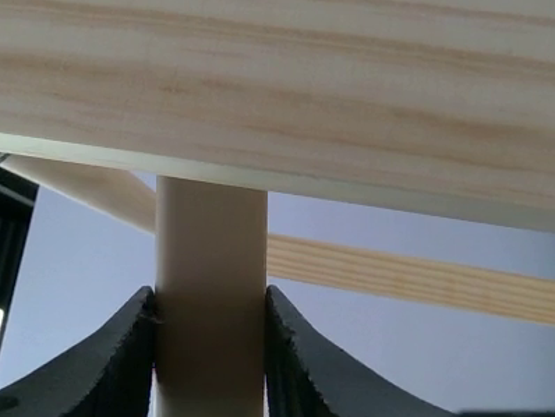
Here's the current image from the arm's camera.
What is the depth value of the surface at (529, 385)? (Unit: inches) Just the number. 35.4
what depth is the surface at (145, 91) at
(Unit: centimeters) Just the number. 8.7
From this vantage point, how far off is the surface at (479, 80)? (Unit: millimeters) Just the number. 88
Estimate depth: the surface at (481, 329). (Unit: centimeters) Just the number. 91.8
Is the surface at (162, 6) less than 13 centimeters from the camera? yes
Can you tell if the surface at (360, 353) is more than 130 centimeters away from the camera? no
